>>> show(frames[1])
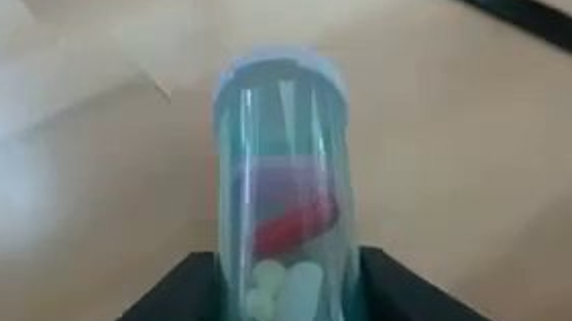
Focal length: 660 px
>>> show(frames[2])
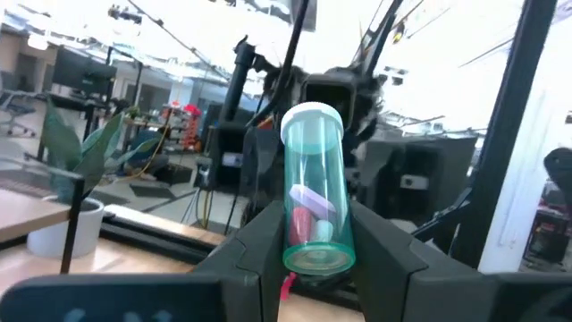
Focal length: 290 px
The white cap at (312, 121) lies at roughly 120mm from the camera.
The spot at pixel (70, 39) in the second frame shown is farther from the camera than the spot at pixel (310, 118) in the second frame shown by 4281mm.
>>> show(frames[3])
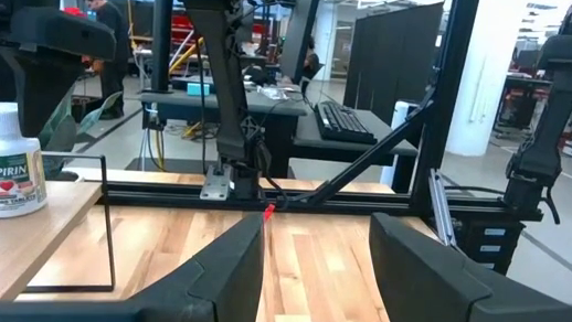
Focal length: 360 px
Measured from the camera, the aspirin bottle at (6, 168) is 294mm away.
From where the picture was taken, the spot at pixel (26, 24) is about 245mm away.
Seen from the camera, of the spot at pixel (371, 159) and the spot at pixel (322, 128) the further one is the spot at pixel (322, 128).
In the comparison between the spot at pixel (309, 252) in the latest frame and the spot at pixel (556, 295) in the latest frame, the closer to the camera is the spot at pixel (309, 252) in the latest frame.
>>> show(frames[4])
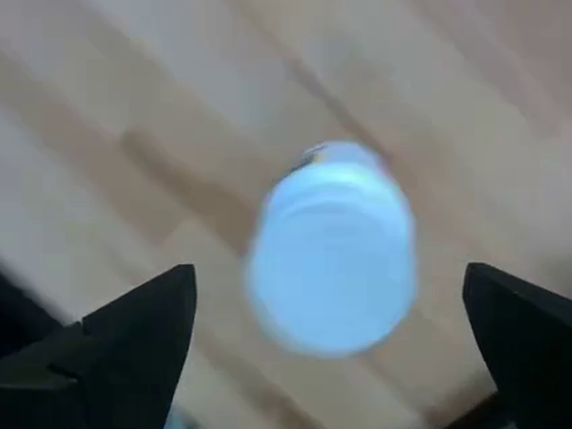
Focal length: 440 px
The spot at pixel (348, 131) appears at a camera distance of 191mm.
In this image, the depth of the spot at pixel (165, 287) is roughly 89mm.
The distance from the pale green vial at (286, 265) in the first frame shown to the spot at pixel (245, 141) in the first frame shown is 26mm.
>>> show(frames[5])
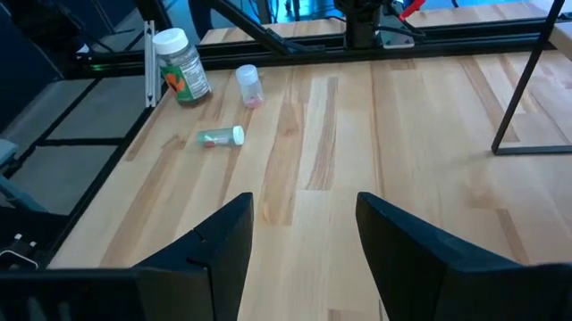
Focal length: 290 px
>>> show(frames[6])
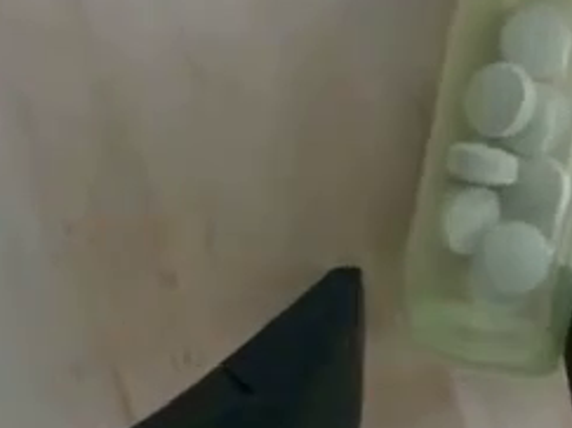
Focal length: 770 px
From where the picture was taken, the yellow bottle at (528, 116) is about 88mm away.
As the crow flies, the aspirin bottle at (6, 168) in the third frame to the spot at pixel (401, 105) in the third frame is 1724mm.
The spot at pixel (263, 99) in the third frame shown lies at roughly 1029mm from the camera.
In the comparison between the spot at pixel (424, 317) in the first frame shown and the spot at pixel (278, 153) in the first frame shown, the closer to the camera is the spot at pixel (424, 317) in the first frame shown.
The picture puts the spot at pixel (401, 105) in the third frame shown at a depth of 1789mm.
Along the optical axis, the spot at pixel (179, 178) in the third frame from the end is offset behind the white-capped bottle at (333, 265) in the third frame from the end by 101mm.
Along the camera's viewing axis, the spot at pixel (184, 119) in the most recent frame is 101mm out.
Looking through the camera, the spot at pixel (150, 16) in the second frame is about 4587mm away.
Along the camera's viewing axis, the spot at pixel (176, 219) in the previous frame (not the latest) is 345mm out.
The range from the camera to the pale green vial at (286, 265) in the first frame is 94mm.
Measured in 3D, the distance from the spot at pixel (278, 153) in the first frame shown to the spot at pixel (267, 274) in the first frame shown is 24mm.
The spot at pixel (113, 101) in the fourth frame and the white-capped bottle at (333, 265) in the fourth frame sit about 147mm from each other.
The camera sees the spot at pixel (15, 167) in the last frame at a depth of 103mm.
